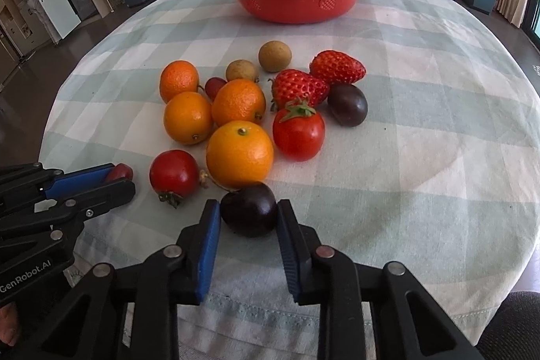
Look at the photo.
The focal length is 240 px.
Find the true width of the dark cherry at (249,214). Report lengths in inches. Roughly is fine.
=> 1 inch
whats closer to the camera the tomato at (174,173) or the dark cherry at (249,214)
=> the dark cherry
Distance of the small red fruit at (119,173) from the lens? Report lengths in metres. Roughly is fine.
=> 0.15 metres
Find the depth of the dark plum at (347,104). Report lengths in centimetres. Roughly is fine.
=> 14 centimetres
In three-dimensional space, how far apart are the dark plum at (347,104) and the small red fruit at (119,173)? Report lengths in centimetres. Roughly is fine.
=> 16 centimetres
